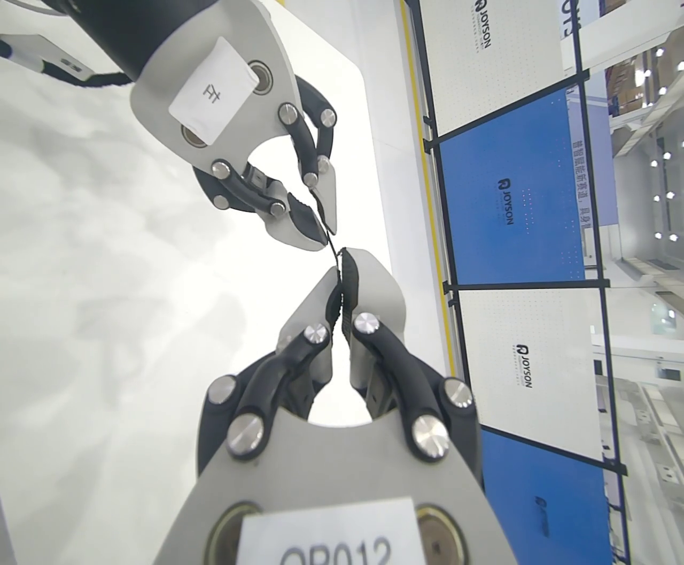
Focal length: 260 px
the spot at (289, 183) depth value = 1.3 ft
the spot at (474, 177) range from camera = 7.0 ft
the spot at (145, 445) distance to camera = 0.8 ft
